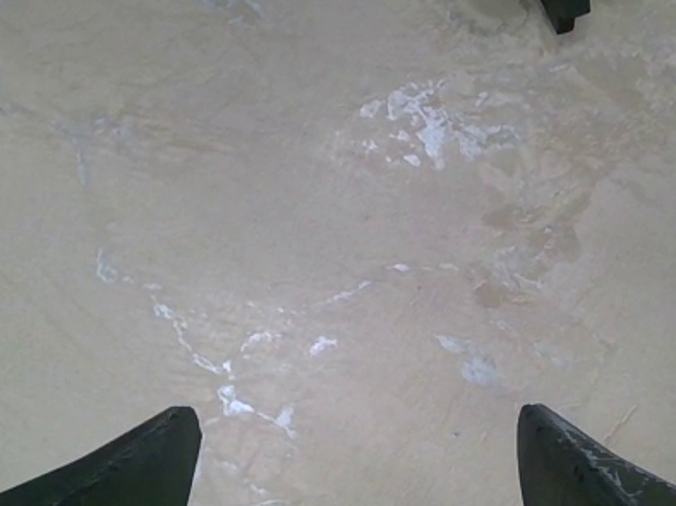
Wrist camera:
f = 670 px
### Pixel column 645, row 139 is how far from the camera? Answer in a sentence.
Pixel column 645, row 139 appears at a camera distance of 32.2 centimetres.

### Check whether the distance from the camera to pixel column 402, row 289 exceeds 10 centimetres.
Yes.

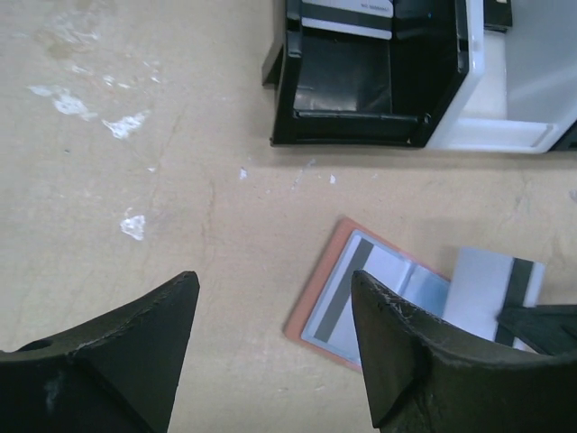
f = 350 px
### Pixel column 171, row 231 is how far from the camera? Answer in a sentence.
Pixel column 171, row 231 appears at a camera distance of 24.9 centimetres.

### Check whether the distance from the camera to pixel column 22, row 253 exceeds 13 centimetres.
Yes.

